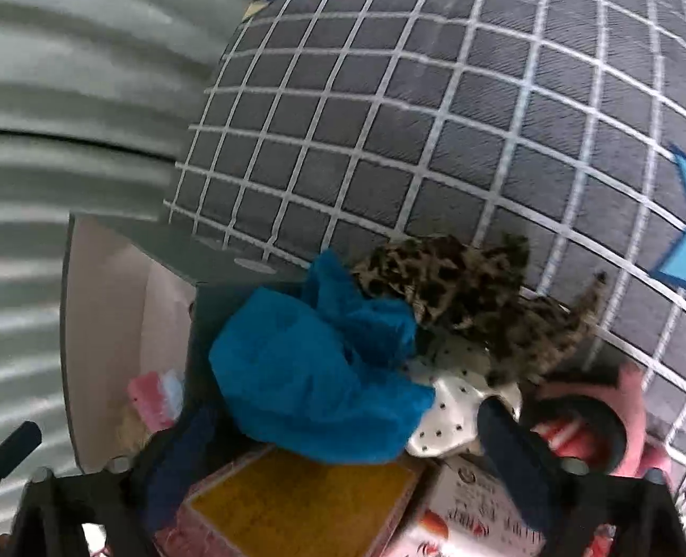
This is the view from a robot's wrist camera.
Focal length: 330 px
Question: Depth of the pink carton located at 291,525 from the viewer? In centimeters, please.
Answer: ~9.6 centimeters

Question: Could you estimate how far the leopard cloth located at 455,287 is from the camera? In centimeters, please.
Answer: ~11.0 centimeters

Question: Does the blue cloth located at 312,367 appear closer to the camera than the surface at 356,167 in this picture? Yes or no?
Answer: yes

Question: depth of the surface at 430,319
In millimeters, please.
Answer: ~112 millimeters

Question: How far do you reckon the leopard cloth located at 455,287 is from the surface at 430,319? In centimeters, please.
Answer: ~1.4 centimeters

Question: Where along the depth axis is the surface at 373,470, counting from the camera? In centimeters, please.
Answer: ~14.2 centimeters

